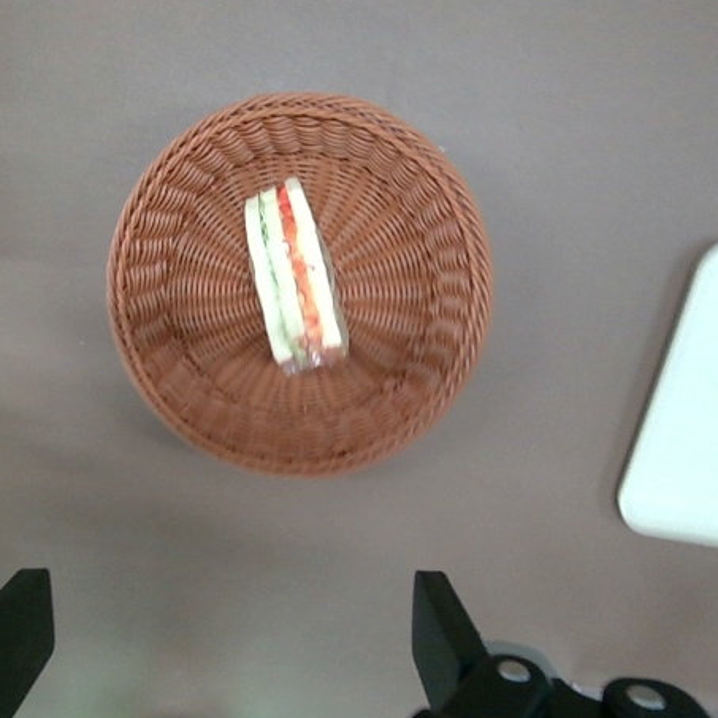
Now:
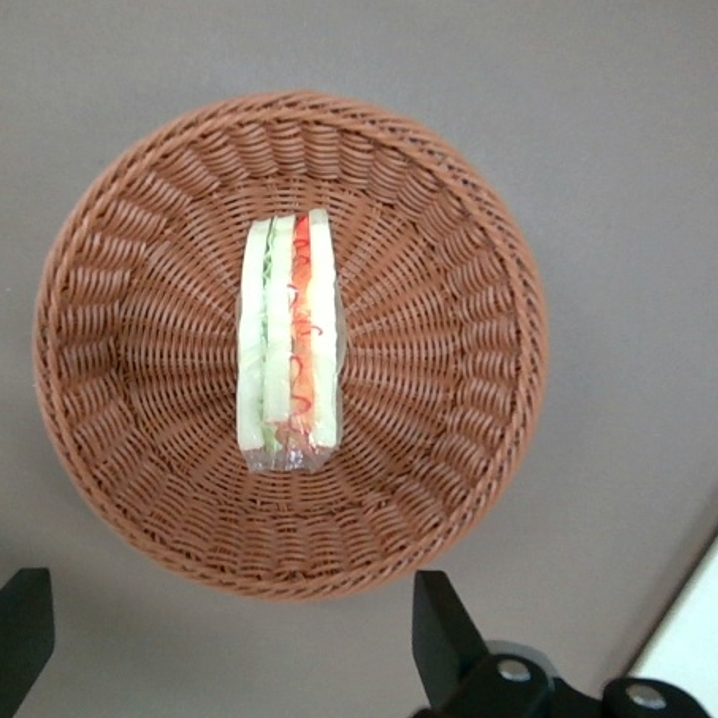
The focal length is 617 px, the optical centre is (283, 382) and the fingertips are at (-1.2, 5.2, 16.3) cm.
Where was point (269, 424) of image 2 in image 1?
[292, 340]
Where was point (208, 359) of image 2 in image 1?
[240, 311]
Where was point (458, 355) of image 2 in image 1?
[426, 259]
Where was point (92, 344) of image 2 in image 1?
[153, 322]
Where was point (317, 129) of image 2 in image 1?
[274, 120]
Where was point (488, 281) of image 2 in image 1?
[430, 196]
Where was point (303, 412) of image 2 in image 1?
[314, 326]
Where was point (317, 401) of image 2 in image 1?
[322, 316]
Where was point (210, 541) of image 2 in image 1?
[275, 445]
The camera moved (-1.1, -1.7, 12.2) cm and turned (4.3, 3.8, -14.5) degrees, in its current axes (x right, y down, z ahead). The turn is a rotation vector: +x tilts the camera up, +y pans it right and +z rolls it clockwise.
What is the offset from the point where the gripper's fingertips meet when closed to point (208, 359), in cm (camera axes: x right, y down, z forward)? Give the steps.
Match in image 1: (240, 311)
Lens distortion: small, but the parallax is too slight for a reliable depth
Estimated depth ≈ 39.3 cm
Right of the camera = (x - centre x) * depth / focal length = (208 - 283) * 39.3 / 617 = -4.8 cm
Down from the camera = (y - centre y) * depth / focal length = (359 - 382) * 39.3 / 617 = -1.5 cm
From the fingertips = (right, down, depth) - fingertips = (-4.8, -1.5, 39.3) - (-1.2, 5.2, 16.3) = (-3.6, -6.7, 23.0) cm
Between the fingers? no
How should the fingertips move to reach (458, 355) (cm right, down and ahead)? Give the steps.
Match in image 1: (426, 259)
Lens distortion: small
Corrected for the turn = (426, 259) rotated by (-4.3, -3.8, 14.5) degrees = (402, 341)
Parallax in x = 402 - 458 = -56 px
Pixels from centre = 402 - 283 = 119 px
Depth = (focal length * move right - pixels from centre * move ahead) / parallax = (617 * (-1.1) - 119 * 12.2) / (-56) = (-678.7 - 1451.8) / (-56) = -2130.5 / (-56) = 38.0 cm
Right of the camera = (x - centre x) * depth / focal length = (458 - 283) * 38.0 / 617 = 10.8 cm
Down from the camera = (y - centre y) * depth / focal length = (355 - 382) * 38.0 / 617 = -1.7 cm
From the fingertips = (right, down, depth) - fingertips = (10.8, -1.7, 38.0) - (-1.2, 5.2, 16.3) = (12.0, -6.9, 21.7) cm
Between the fingers? no
